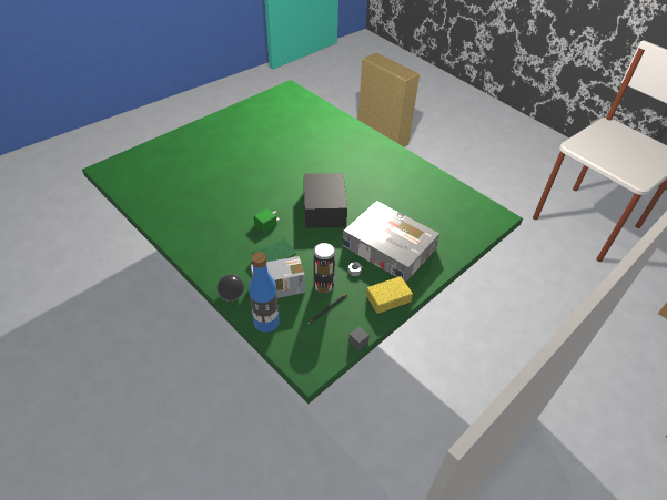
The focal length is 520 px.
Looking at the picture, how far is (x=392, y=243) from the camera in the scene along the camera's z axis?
1.364 m

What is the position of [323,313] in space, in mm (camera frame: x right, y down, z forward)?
(-24, 155, 1273)

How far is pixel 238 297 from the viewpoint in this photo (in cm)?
127.3

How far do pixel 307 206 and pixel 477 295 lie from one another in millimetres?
1239

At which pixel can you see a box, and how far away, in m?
[391,241], 1.369 m

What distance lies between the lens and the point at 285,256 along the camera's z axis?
1.364 metres

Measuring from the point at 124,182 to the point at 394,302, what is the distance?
0.913 metres

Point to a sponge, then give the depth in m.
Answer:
(388, 295), 1.269 m

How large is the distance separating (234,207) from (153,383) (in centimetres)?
91.9

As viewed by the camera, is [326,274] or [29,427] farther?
[29,427]

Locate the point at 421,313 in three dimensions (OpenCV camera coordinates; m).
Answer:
(0.389, 0.281, 2.302)

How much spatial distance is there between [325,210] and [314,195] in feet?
0.204

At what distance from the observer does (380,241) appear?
4.488 feet

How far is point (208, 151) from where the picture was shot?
5.625ft

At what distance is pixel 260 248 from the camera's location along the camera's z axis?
54.36 inches

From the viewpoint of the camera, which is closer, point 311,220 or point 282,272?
point 282,272

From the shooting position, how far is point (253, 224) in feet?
4.873

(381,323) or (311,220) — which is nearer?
(381,323)

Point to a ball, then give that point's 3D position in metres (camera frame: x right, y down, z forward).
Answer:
[230, 287], at (-0.247, 0.090, 1.251)

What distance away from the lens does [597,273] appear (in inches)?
98.04
